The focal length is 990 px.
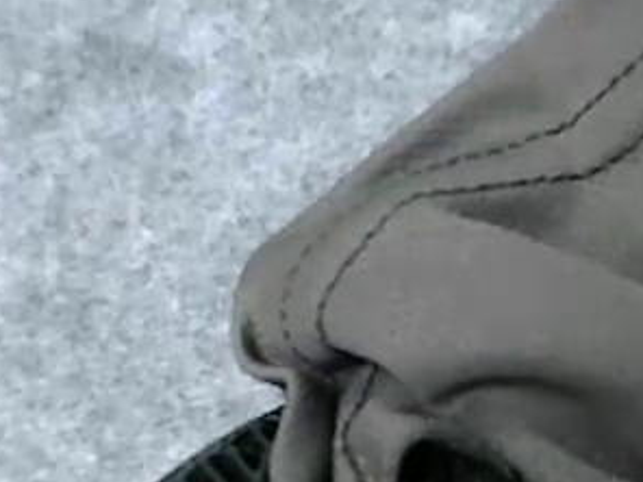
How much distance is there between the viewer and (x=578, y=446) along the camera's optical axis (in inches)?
4.19

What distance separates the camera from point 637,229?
105 millimetres

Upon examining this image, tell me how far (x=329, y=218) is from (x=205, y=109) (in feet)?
0.058

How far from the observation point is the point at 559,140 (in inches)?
4.18

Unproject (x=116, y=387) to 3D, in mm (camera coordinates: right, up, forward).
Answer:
(-23, -16, 112)

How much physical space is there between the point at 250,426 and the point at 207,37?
0.140ft

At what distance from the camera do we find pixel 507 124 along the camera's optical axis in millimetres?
107

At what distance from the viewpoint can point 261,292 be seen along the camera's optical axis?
11.0cm

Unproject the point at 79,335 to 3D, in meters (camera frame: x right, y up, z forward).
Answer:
(-0.027, -0.011, 0.111)

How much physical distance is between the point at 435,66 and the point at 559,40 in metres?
0.014

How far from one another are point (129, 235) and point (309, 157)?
0.071 feet

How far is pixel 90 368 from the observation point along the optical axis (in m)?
0.112

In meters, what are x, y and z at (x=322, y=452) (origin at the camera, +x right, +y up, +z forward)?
(0.000, -0.024, 0.110)

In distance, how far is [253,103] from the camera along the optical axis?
10.7 centimetres

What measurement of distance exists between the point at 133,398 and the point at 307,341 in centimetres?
2.1

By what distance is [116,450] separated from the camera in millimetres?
113

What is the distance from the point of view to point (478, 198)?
108mm
